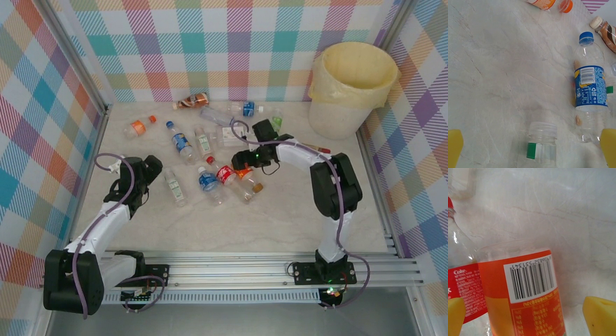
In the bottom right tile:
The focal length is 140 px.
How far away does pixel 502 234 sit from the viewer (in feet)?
0.50

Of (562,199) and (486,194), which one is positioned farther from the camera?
(486,194)

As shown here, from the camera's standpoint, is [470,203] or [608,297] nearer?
[608,297]

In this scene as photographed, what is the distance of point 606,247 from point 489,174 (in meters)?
0.14

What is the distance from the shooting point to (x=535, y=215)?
0.458ft

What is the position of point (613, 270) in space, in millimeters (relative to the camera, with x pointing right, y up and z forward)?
(68, -16, 121)

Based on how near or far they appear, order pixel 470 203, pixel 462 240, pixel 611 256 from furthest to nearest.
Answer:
1. pixel 470 203
2. pixel 462 240
3. pixel 611 256

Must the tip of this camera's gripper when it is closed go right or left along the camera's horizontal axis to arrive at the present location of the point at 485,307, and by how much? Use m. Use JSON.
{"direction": "left", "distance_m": 0.033}

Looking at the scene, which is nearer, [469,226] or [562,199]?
[562,199]

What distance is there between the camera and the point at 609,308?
0.07 meters

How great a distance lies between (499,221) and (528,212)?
0.113 ft

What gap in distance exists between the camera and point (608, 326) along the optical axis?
7.0 cm

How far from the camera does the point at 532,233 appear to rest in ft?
0.46

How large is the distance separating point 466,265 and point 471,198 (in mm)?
94

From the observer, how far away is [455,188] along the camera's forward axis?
0.17 m

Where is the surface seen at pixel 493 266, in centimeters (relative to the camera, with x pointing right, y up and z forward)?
(-2.7, -1.0, 9.3)

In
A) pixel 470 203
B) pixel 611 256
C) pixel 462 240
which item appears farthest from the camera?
pixel 470 203

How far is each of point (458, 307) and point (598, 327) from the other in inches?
3.27

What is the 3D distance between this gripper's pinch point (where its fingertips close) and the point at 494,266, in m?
0.03

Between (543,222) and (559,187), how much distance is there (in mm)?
36

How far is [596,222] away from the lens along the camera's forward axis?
0.406 feet

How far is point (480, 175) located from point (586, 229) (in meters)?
0.13

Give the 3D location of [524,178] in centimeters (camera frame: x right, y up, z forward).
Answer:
(-0.8, 7.7, 14.2)

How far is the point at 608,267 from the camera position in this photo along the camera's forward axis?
0.399 ft

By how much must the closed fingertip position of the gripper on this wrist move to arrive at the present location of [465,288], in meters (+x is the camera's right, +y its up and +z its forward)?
(-0.048, 0.006, 0.014)

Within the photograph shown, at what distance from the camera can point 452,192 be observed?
6.76 inches

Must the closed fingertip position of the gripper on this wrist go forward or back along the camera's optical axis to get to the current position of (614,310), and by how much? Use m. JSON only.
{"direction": "back", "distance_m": 0.020}
